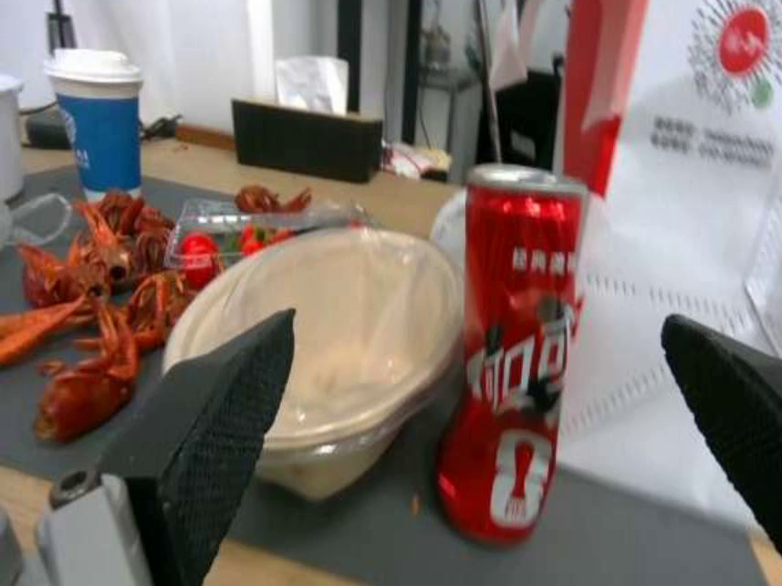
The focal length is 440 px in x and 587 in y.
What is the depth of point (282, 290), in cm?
29.3
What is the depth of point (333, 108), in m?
0.724
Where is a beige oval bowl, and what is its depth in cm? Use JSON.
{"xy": [337, 331], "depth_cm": 29.3}
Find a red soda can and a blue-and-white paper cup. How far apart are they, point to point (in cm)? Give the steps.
Red soda can: at (514, 353), depth ≈ 19.4 cm
Blue-and-white paper cup: at (95, 120), depth ≈ 47.6 cm
Offset in the image plane ≈ 44.3 cm
Depth offset = 47.6 - 19.4 = 28.2 cm
Total distance = √(offset in the image plane² + depth offset²) = √(44.3² + 28.2²) = 52.5 cm
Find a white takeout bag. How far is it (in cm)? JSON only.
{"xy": [731, 183], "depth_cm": 21.3}
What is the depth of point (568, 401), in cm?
26.1
